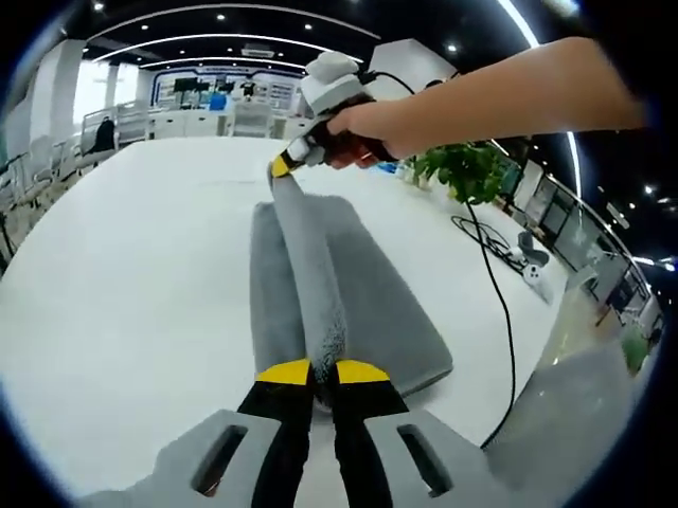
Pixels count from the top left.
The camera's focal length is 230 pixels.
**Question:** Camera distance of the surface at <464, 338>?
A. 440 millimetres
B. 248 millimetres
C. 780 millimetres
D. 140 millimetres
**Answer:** B.

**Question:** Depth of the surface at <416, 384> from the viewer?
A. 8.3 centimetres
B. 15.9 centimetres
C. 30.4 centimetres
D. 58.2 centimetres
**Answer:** B.

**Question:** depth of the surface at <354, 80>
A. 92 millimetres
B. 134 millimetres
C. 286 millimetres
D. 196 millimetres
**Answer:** D.

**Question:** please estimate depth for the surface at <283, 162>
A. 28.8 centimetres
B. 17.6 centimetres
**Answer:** A.

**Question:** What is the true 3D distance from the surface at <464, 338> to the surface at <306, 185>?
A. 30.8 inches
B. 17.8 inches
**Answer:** B.

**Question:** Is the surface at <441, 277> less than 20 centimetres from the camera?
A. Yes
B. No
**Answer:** B.

